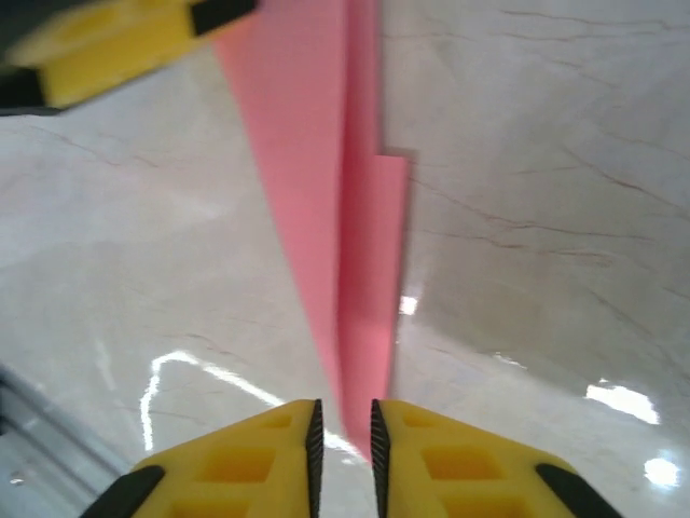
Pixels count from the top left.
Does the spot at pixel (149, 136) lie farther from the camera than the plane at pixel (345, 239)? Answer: yes
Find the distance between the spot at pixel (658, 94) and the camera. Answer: Estimated at 8.4 centimetres.
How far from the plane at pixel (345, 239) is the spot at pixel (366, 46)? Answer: Roughly 5.2 centimetres.
